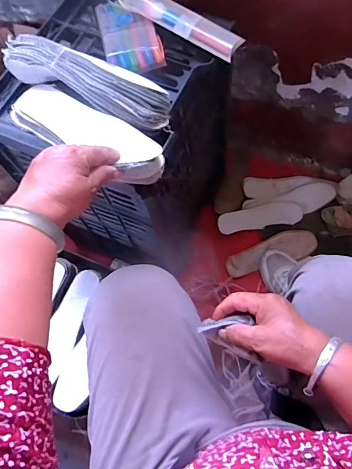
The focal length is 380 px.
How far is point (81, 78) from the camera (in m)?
0.471
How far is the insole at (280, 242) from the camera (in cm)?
92.7
